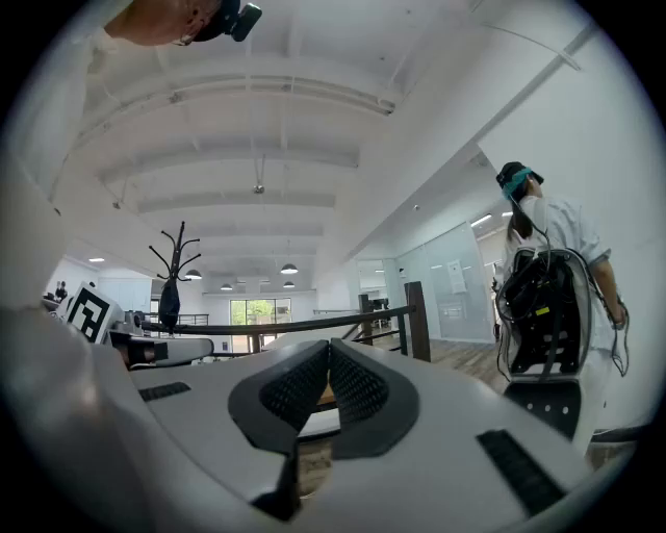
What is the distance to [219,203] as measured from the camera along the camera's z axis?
10.080 feet

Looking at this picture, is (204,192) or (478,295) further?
(204,192)

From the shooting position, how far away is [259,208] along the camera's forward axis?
3.697 m

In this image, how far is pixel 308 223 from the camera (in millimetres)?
4767

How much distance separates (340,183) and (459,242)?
9.409 ft

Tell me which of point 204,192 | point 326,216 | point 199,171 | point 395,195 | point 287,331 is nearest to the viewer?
point 287,331

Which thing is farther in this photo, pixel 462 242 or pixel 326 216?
pixel 326 216

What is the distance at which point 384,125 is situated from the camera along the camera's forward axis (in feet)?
5.856

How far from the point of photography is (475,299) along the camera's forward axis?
2516 mm

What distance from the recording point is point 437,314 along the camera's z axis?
338.4 centimetres

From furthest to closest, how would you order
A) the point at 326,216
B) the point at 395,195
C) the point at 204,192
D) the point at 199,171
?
the point at 326,216 → the point at 204,192 → the point at 199,171 → the point at 395,195

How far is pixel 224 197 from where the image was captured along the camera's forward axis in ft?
10.166

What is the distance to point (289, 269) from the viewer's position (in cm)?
448.1

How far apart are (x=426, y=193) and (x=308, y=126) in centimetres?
196.5

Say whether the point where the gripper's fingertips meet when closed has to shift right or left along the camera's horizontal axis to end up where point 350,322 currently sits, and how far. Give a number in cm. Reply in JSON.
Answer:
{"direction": "right", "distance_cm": 14.5}

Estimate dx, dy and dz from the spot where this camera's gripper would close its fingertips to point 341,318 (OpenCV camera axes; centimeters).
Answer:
(6.8, 43.8, 128.5)

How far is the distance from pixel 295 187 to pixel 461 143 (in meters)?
3.146

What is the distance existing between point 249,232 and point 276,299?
316.0 cm

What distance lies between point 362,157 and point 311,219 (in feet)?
7.987

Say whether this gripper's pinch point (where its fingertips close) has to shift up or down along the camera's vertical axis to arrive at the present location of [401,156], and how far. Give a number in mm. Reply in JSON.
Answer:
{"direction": "up", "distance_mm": 1356}

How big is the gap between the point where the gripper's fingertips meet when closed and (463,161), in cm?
178.9

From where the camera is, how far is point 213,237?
4.122m

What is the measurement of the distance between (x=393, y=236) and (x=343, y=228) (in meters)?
1.894

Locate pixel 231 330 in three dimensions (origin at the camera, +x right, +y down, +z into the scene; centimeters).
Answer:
(-83.4, 53.4, 108.0)

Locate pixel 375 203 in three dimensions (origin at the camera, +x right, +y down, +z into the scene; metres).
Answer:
(0.602, -0.915, 2.248)

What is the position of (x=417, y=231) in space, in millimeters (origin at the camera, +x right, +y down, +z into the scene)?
(2145, -847, 3774)

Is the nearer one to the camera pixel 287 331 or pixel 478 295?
pixel 287 331
